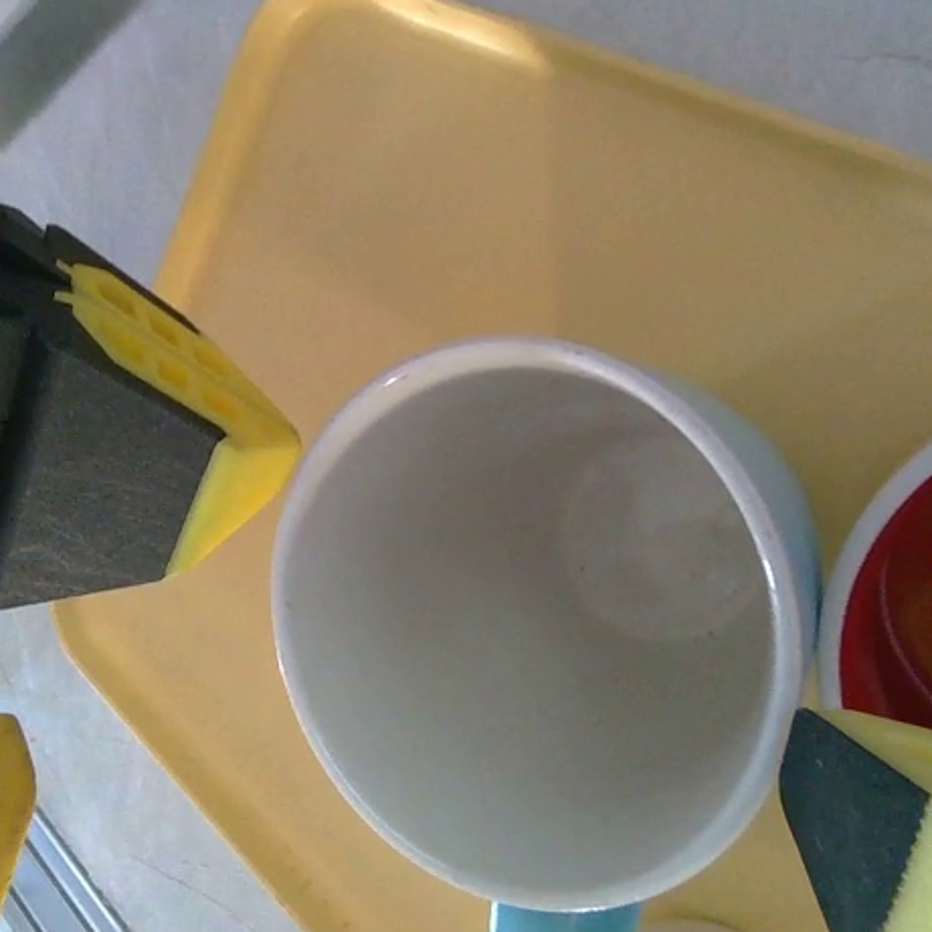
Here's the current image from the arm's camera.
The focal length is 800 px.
(1) From the camera's perspective, does the hand sit right or left of the pale blue cup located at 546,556?
Options: right | left
Solution: left
(2) From what you can see on screen, is the pale blue cup up or down from the yellow tray located at 429,172?
Options: up | down
Solution: down
